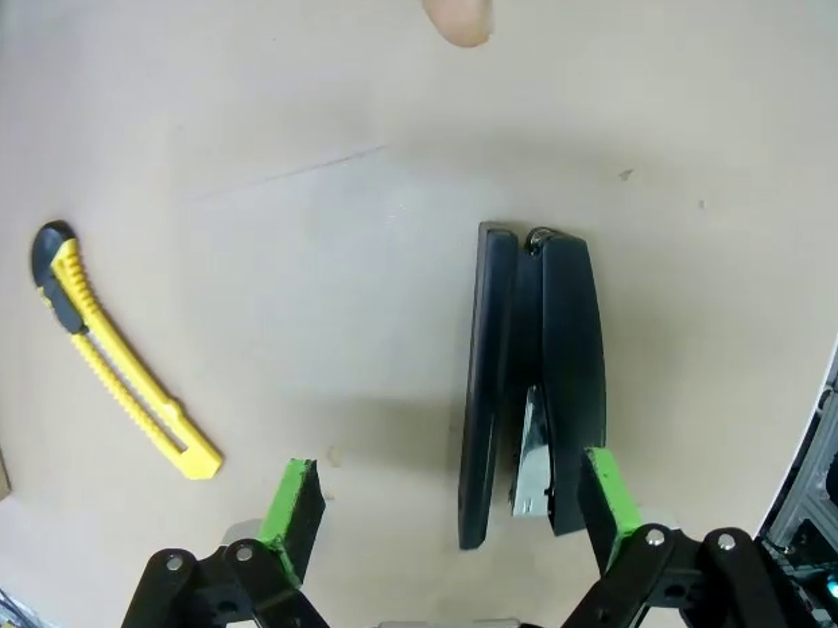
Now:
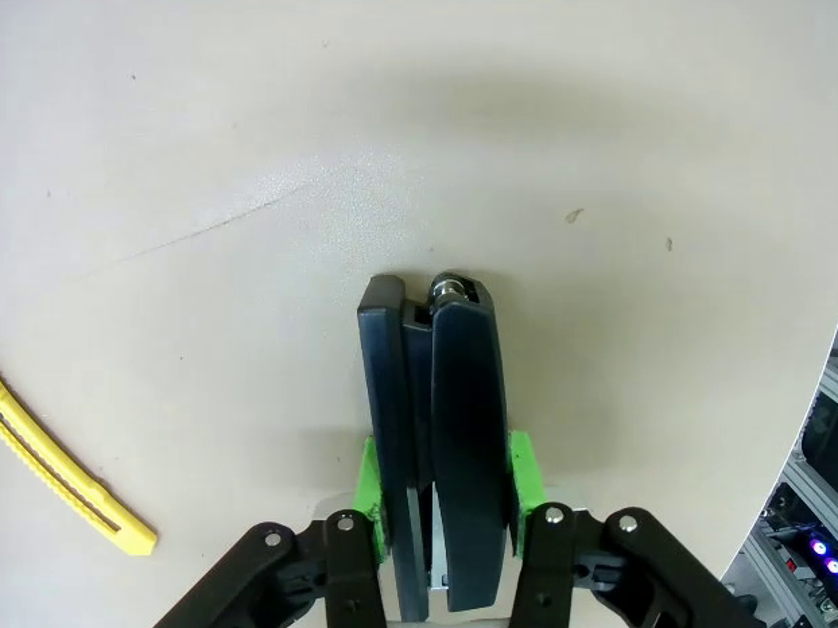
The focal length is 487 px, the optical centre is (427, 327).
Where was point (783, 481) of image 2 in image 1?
[805, 517]
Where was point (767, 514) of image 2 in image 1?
[788, 551]
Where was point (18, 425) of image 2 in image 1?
[104, 339]
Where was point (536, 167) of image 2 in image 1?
[606, 140]
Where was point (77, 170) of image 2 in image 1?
[210, 108]
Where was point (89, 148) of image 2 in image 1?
[224, 91]
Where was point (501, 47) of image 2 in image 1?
[582, 44]
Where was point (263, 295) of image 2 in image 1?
[370, 227]
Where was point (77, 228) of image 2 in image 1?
[202, 158]
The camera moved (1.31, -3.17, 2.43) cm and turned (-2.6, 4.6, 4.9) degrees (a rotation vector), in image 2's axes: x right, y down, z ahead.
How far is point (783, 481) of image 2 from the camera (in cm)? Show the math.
Same point in image 1: (805, 517)
Lens distortion: too large to triangulate
Depth by eye ~ 101.1 cm
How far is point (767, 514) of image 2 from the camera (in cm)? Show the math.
Same point in image 1: (788, 551)
Lens distortion: too large to triangulate
Depth by eye ~ 103.7 cm
